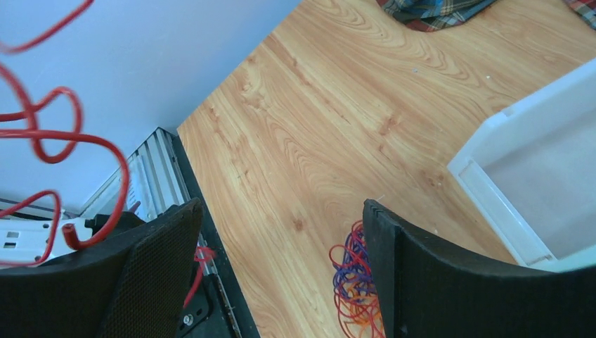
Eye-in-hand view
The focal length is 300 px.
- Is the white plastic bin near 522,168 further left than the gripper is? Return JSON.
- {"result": false}
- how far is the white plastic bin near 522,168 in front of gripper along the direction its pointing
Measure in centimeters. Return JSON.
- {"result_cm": 10.4}
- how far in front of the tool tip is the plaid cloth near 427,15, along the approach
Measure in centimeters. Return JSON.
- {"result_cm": 31.4}
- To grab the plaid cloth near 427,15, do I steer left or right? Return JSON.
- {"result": "right"}
